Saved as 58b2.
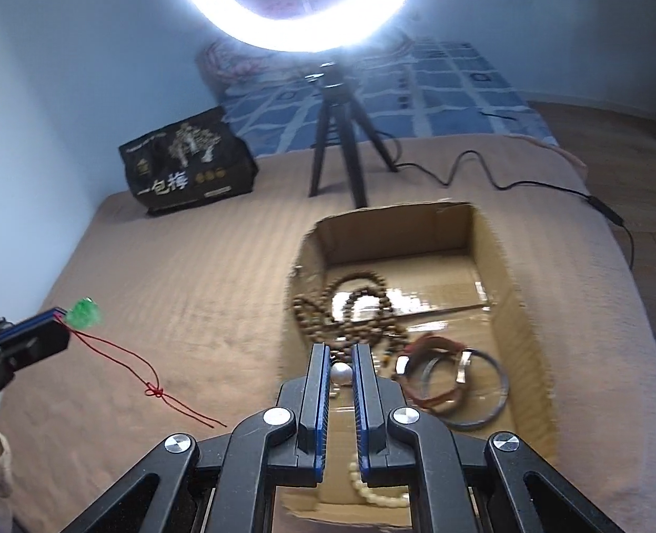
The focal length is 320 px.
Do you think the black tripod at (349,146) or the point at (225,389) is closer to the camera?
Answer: the point at (225,389)
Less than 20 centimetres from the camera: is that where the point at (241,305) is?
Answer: no
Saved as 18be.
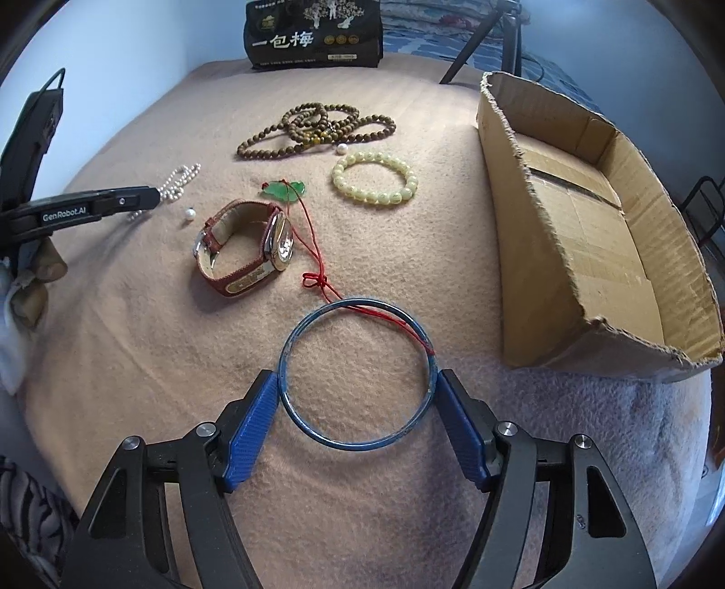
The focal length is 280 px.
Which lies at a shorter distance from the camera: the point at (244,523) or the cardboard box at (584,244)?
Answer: the point at (244,523)
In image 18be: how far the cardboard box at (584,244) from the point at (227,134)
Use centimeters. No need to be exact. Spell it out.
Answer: thirty-four centimetres
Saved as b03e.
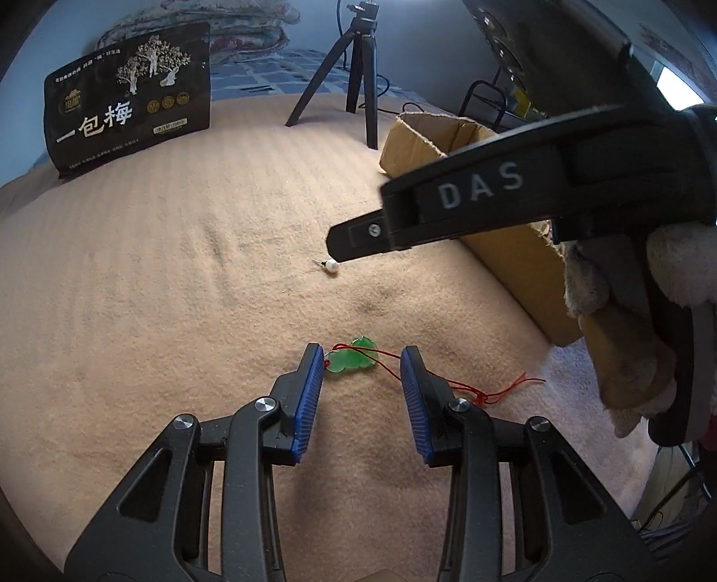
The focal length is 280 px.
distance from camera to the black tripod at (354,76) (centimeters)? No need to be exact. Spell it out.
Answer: thirty-two centimetres
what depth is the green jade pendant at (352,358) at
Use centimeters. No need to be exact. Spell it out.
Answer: fifteen centimetres
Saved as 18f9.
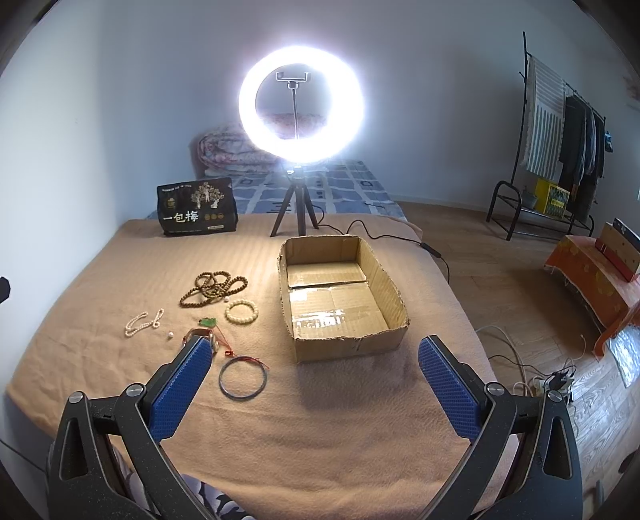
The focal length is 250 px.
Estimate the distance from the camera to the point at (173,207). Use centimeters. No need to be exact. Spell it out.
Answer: sixty-one centimetres
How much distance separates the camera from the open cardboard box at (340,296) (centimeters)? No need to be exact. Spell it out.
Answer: forty-five centimetres
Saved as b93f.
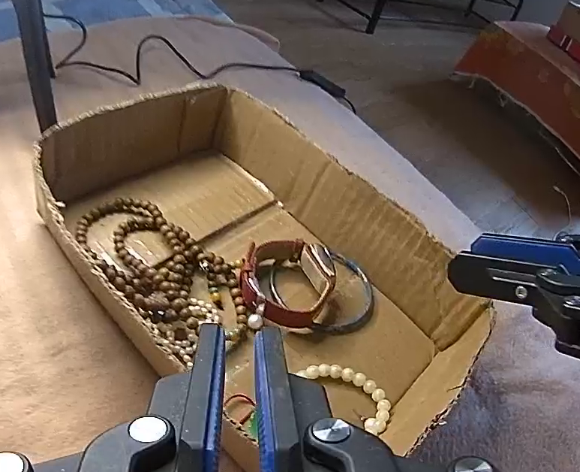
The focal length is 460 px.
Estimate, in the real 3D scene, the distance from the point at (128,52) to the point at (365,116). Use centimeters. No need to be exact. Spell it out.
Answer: eighty-five centimetres
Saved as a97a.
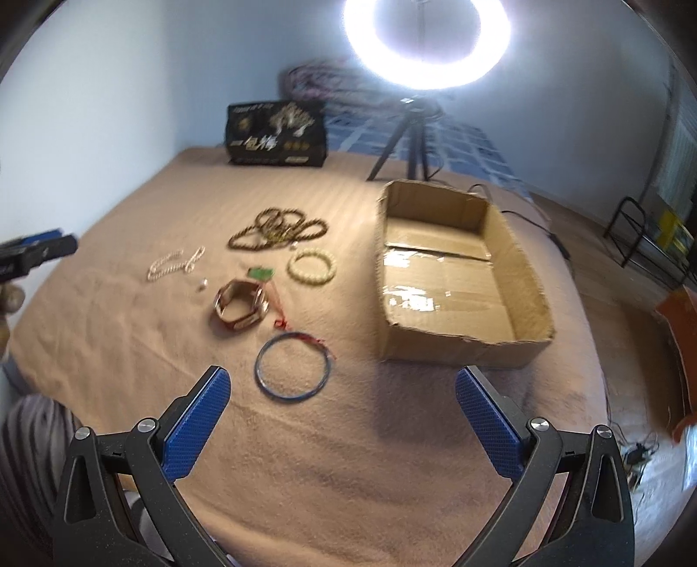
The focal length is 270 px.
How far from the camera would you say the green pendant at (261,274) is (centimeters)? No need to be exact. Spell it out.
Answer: thirty-one centimetres
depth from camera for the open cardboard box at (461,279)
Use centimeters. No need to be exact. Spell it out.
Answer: thirty-one centimetres
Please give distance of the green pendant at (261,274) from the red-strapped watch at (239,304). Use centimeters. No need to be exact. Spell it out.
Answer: five centimetres
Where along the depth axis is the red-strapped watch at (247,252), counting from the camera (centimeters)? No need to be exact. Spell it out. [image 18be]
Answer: sixteen centimetres
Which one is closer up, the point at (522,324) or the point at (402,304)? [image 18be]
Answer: the point at (522,324)
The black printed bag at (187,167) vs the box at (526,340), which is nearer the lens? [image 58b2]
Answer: the box
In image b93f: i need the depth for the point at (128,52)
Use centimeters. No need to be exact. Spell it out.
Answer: forty-six centimetres
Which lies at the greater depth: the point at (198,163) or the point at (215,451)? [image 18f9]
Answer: the point at (198,163)
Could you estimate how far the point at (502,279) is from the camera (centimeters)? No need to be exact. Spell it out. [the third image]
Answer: twenty-one centimetres
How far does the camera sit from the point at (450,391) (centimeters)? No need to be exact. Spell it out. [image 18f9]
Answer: seven centimetres
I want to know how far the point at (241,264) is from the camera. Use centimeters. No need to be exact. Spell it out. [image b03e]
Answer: seventeen centimetres
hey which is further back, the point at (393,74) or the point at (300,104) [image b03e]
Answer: the point at (393,74)
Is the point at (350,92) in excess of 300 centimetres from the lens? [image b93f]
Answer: no
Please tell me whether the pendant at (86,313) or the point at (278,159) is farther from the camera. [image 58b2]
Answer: the point at (278,159)
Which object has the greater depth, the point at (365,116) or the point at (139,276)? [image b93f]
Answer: the point at (365,116)
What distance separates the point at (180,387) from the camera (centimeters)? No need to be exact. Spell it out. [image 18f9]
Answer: seven centimetres
